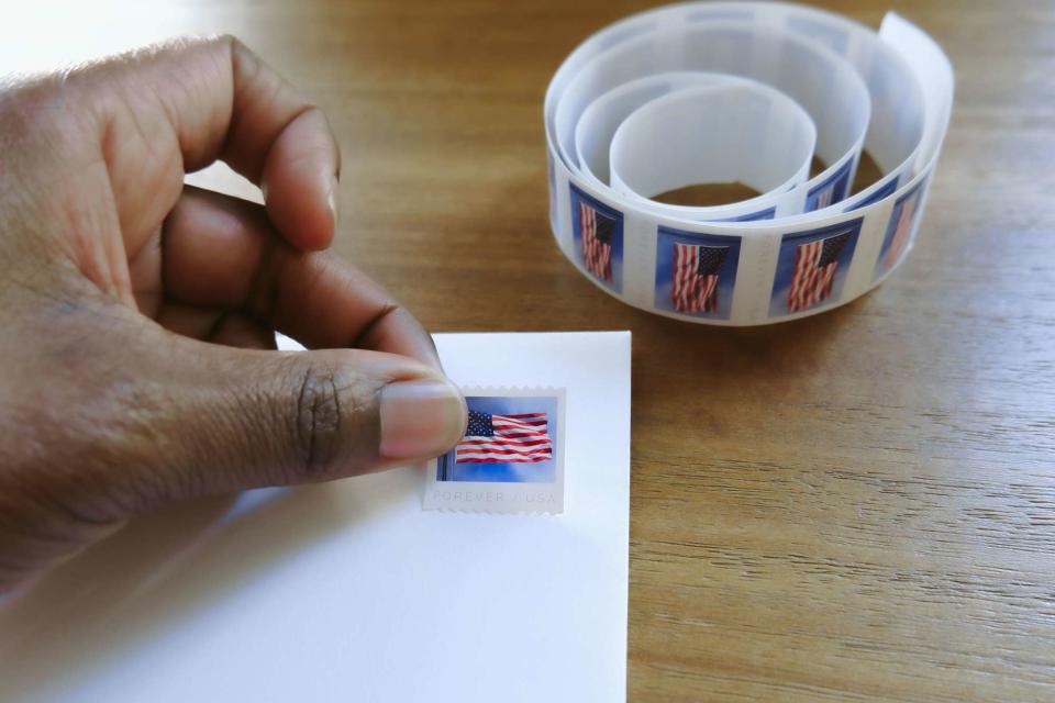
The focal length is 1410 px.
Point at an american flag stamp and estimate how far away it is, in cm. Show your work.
Location: (504, 455)
Opposite edges: (425, 509), (564, 398)
Apparent span = sqrt((564 - 425)^2 + (509 - 398)^2) = 178 px
Real span ≈ 2.9 cm
Depth = focal length * real span / apparent span = 1410 * 2.9 / 178 = 23.0 cm
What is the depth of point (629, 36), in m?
0.281
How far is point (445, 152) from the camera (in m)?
0.289
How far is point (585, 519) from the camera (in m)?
0.223
